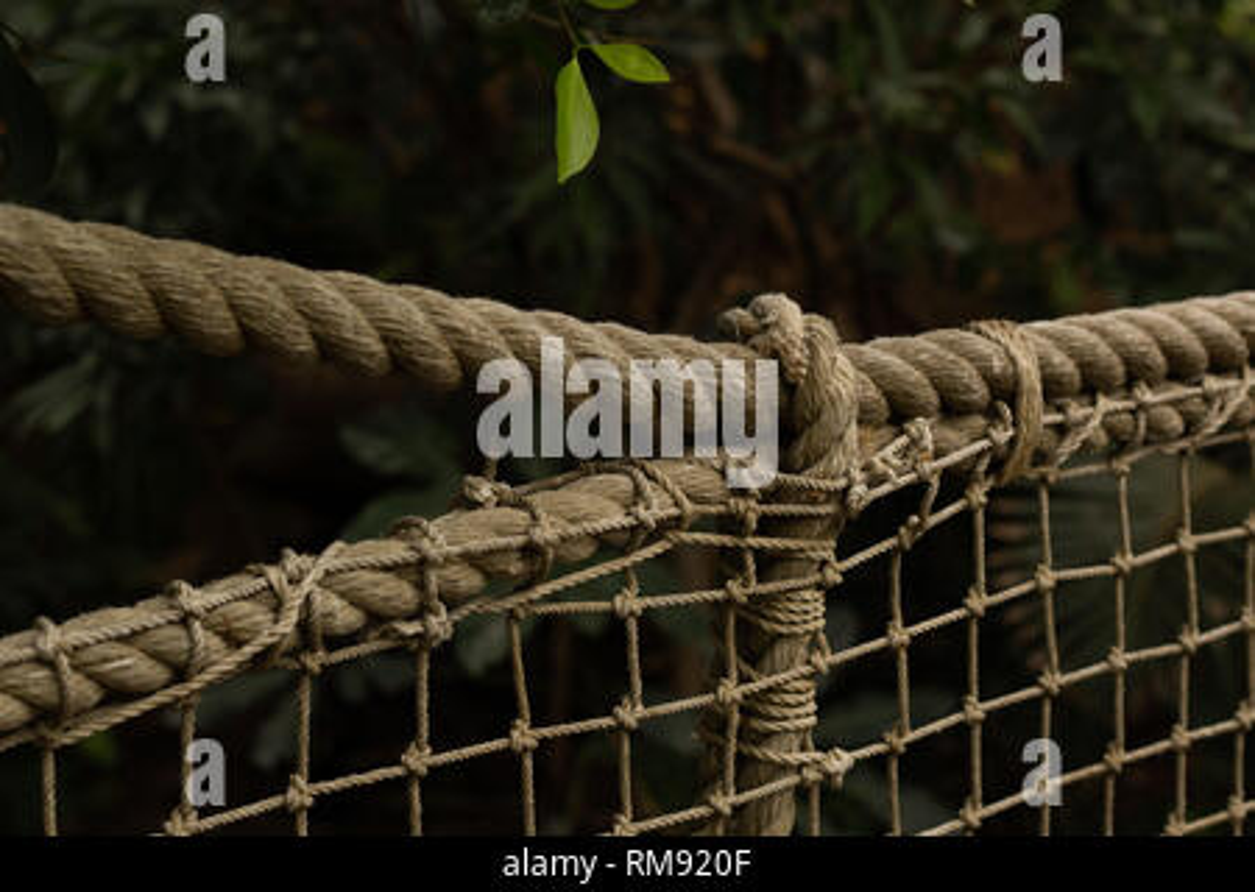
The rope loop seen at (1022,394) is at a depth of 129.1 centimeters.
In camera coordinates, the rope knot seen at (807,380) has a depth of 120.1 centimeters.
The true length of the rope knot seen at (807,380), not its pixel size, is 10.4 centimeters.
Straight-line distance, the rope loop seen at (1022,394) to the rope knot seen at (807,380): 16.1 centimeters.
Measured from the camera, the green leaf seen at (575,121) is 107.0 centimeters away.
